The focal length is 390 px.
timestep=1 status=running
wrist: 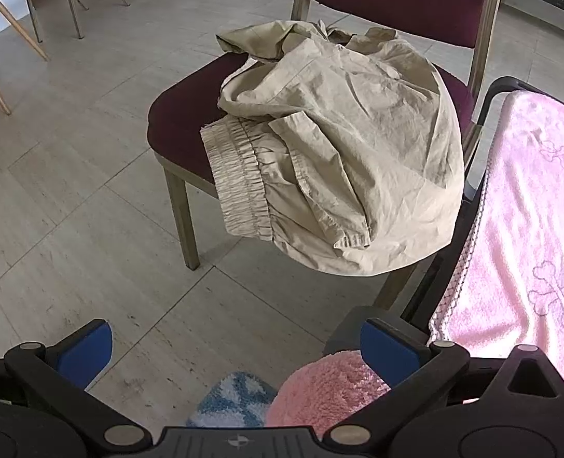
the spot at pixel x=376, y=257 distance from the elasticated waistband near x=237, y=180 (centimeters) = 14.5
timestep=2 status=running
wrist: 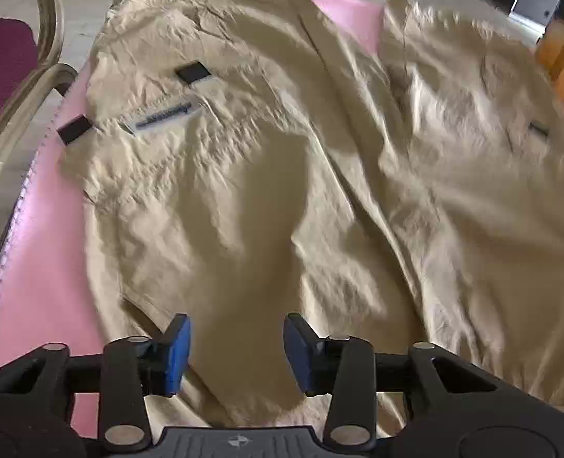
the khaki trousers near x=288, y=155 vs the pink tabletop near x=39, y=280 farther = khaki trousers
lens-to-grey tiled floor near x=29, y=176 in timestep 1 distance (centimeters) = 101.5
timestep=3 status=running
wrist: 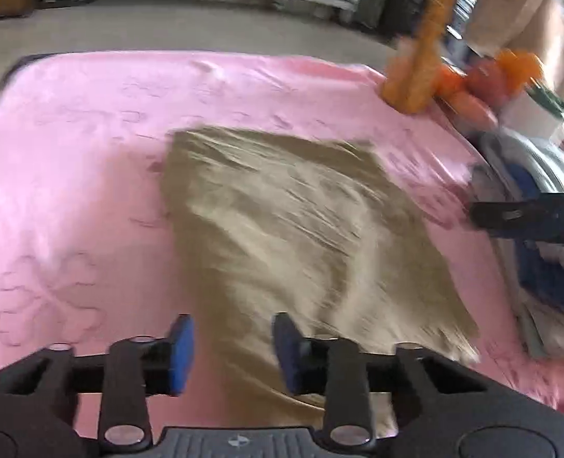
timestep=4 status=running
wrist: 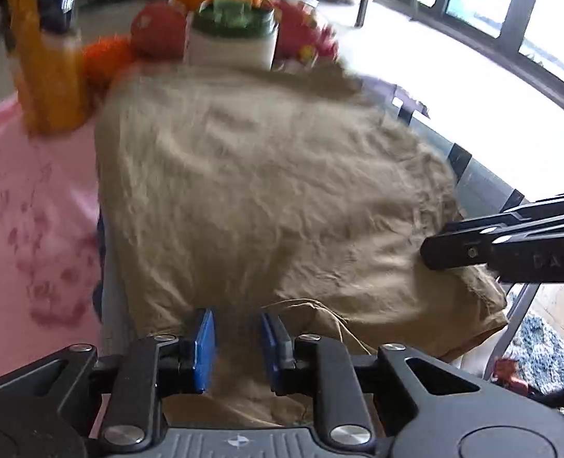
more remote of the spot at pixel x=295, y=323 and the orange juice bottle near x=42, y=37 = orange juice bottle near x=42, y=37
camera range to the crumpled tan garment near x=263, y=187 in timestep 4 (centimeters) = 18.6
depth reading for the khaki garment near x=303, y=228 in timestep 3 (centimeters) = 26.9
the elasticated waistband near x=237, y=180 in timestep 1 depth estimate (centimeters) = 34.2
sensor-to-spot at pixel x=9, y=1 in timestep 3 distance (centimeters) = 140.5
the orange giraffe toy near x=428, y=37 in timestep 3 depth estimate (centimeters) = 45.3
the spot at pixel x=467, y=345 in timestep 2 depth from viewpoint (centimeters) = 21.1
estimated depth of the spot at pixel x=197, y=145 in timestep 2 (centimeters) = 25.3
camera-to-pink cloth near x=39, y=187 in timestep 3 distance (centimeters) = 28.1
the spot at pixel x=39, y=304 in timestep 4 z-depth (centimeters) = 22.9
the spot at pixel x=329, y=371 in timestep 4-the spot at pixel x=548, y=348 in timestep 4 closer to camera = spot at pixel x=329, y=371 in timestep 4
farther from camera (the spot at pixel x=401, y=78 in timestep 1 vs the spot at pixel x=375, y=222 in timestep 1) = spot at pixel x=401, y=78 in timestep 1
